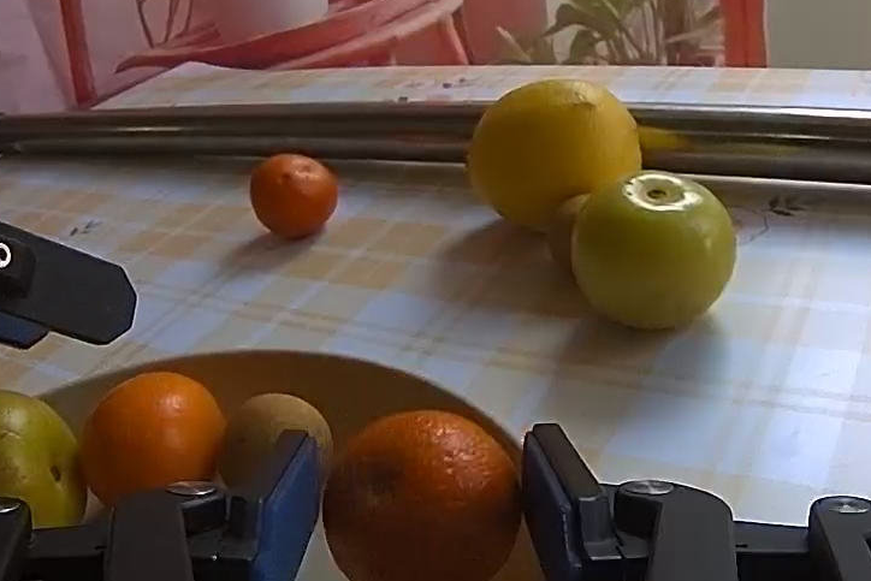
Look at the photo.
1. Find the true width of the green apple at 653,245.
4.7 centimeters
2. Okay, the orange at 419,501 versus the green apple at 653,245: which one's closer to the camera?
the orange
